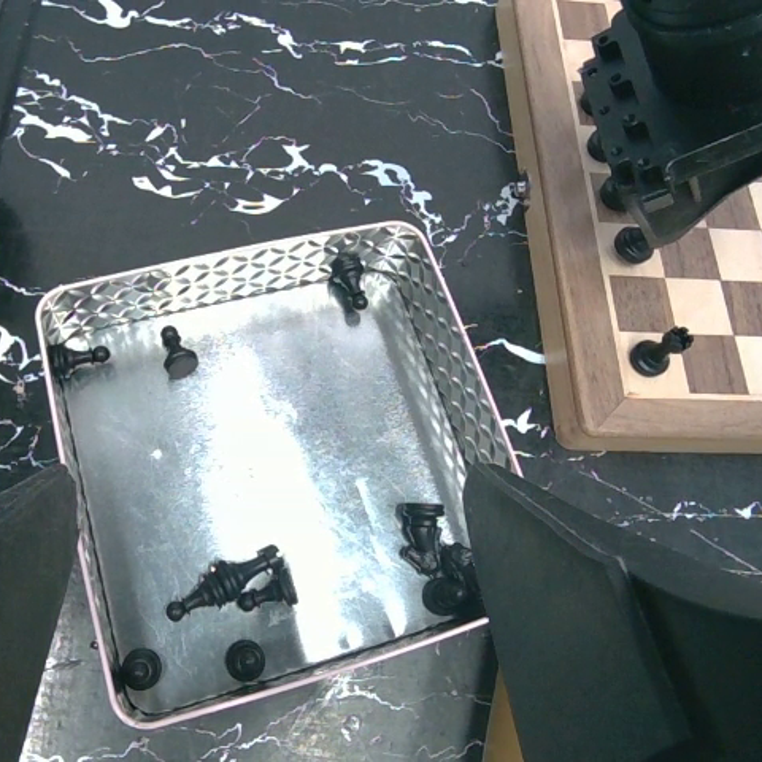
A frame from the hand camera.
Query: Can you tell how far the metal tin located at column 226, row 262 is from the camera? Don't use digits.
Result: Three hundred two millimetres.
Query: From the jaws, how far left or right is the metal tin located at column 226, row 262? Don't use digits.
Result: Left by twenty-one millimetres.
